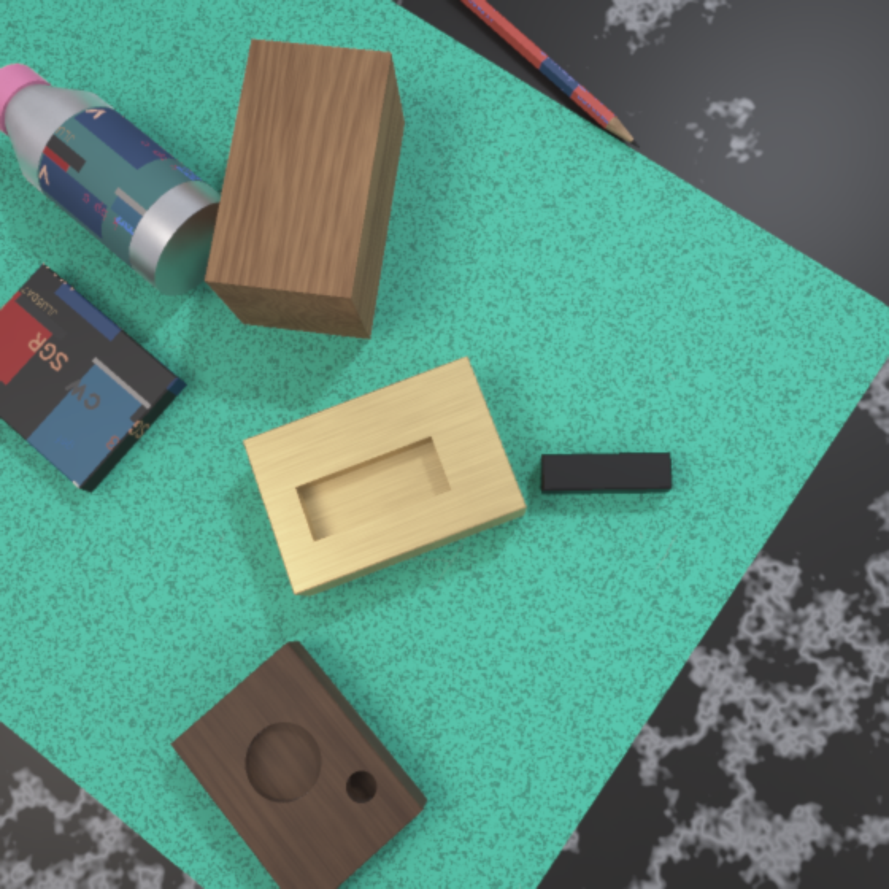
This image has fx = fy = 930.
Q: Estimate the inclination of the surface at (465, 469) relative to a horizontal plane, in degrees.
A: Approx. 0°
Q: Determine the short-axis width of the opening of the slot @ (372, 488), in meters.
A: Approx. 0.02m
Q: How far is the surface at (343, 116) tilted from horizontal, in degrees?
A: Approx. 0°
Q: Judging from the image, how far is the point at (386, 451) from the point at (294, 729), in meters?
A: Approx. 0.12m
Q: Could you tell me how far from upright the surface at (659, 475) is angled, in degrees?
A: Approx. 90°
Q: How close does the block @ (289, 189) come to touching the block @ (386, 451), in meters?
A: Approx. 0.03m
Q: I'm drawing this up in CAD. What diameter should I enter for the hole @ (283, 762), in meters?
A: Approx. 0.03m
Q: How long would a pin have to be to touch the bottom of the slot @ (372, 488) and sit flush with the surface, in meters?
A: Approx. 0.01m
